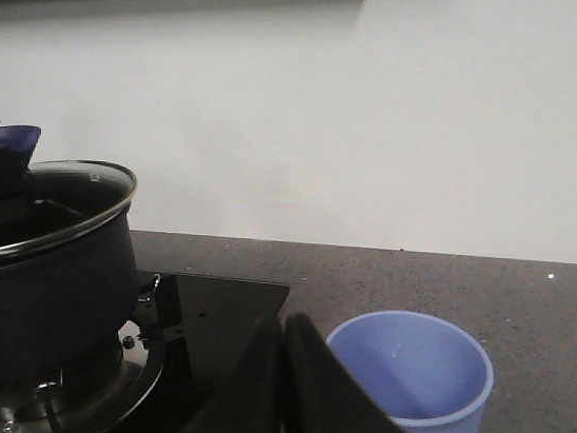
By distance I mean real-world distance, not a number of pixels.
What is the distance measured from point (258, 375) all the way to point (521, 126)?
481 mm

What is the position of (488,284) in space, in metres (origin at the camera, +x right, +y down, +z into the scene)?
(0.192, 0.066, 0.500)

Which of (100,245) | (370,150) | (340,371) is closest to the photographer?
(340,371)

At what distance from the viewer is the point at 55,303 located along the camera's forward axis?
1.026 feet

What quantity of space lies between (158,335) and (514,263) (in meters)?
0.36

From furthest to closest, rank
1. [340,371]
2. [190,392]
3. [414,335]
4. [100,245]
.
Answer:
[190,392], [100,245], [414,335], [340,371]

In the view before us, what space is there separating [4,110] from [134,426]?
0.48 m

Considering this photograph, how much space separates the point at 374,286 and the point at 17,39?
0.50 m

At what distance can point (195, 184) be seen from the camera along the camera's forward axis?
62.6cm

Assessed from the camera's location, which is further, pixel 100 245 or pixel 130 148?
pixel 130 148

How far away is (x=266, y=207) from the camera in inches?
24.07

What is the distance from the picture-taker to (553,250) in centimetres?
53.8

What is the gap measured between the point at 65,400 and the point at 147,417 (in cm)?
5.7

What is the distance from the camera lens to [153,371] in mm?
402

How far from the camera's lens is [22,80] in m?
0.63

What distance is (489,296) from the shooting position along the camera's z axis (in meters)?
0.48

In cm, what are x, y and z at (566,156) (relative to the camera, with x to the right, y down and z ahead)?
(26.4, -5.7, 49.5)

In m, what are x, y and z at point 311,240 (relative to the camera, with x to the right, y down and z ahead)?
(0.027, 0.029, 0.614)

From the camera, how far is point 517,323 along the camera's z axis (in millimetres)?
446

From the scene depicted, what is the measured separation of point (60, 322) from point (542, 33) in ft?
1.48

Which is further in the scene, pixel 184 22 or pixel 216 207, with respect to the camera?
pixel 216 207

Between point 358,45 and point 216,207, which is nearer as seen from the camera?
point 358,45

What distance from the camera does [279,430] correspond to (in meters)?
0.08
